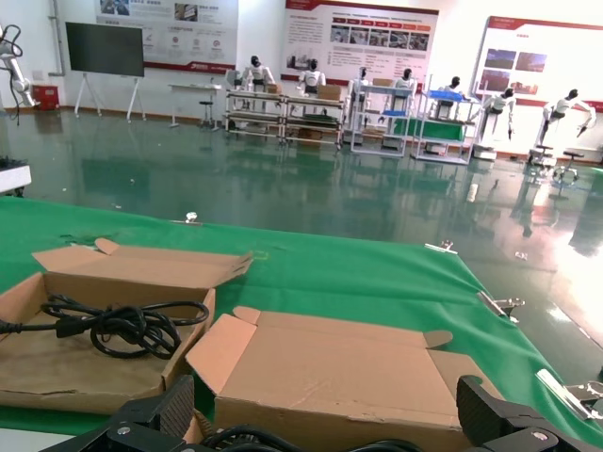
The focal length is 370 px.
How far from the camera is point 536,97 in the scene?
5.683m

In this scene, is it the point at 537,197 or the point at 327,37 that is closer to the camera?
the point at 537,197

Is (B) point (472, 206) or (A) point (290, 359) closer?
(A) point (290, 359)

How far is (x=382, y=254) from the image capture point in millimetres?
786

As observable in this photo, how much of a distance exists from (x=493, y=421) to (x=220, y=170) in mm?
4255

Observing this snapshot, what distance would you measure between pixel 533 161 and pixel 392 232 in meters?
4.192

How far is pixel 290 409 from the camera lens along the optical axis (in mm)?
316

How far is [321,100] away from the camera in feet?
17.563

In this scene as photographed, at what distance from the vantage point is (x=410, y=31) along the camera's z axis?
221.31 inches

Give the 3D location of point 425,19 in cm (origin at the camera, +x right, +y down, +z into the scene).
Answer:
(185.6, -318.9, 557.0)

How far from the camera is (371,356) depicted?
0.435m

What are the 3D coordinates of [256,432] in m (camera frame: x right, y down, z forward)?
(-0.037, 0.163, 0.293)

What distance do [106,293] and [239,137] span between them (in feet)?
18.036

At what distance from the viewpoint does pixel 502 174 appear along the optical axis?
527.8 centimetres

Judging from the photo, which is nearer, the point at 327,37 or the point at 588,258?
the point at 588,258

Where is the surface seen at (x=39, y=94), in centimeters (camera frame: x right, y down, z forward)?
(-418.4, -212.0, 577.4)

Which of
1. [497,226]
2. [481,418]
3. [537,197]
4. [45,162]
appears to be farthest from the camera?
[537,197]

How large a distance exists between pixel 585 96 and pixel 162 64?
6614mm

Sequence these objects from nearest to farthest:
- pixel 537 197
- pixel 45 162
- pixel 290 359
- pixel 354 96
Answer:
pixel 290 359 → pixel 45 162 → pixel 537 197 → pixel 354 96

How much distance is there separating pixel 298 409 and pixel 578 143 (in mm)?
7226

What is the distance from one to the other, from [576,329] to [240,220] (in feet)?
7.598

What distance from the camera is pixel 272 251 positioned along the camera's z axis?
75.0cm

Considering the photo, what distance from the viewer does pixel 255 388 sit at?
0.346m
